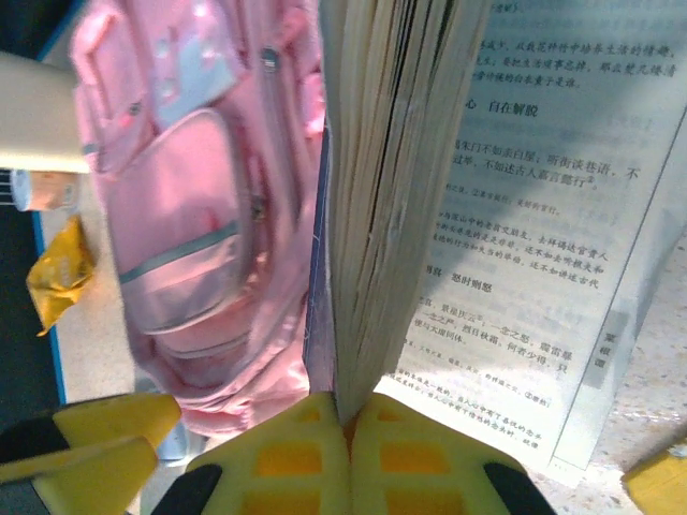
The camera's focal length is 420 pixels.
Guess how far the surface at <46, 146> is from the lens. Estimated at 48.2 centimetres.
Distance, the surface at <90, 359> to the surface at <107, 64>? Around 43.9 centimetres, point to point.
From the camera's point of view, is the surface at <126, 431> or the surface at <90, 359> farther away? The surface at <90, 359> is the farther one.
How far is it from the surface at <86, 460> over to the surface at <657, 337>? Around 24.9 centimetres.
